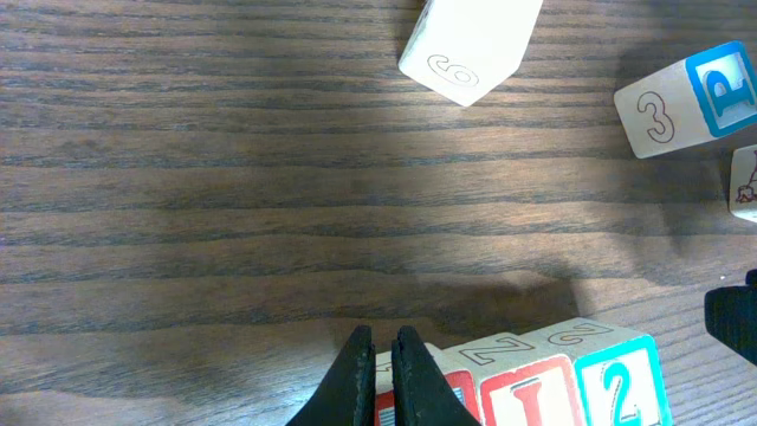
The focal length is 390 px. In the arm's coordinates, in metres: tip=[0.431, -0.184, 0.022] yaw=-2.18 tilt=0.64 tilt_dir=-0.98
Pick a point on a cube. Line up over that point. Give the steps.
Cube: at (610, 350)
Where the gripper would land: (355, 330)
Error right in the image ≈ 0.070 m
Error up in the image ≈ -0.004 m
Image right, in the arm's axes = (cos(yaw), sin(yaw)) = (cos(-2.18), sin(-2.18)) = (-0.572, -0.820)
Image up, in the arm's axes = (-sin(yaw), cos(yaw)) = (0.820, -0.572)
Move = error right × image right + error up × image up = 0.070 × (-0.572, -0.820) + (-0.004) × (0.820, -0.572) = (-0.043, -0.055) m
New position = tip + move = (0.431, -0.184) + (-0.043, -0.055) = (0.388, -0.239) m
Length of the move = √((-0.043)² + (-0.055)²) = 0.070 m
Already lined up (within 0.02 m)? 0.070 ≥ 0.02, so no
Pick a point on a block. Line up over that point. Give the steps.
Block: at (687, 105)
Where the gripper would land: (355, 330)
Error right in the image ≈ 0.109 m
Error up in the image ≈ 0.076 m
Image right, in the arm's axes = (cos(yaw), sin(yaw)) = (cos(-2.18), sin(-2.18)) = (-0.572, -0.820)
Image up, in the arm's axes = (-sin(yaw), cos(yaw)) = (0.820, -0.572)
Move = error right × image right + error up × image up = 0.109 × (-0.572, -0.820) + 0.076 × (0.820, -0.572) = (0.000, -0.133) m
New position = tip + move = (0.431, -0.184) + (0.000, -0.133) = (0.431, -0.317) m
Length of the move = √(0.000² + (-0.133)²) = 0.133 m
Already lined up (within 0.02 m)? 0.133 ≥ 0.02, so no
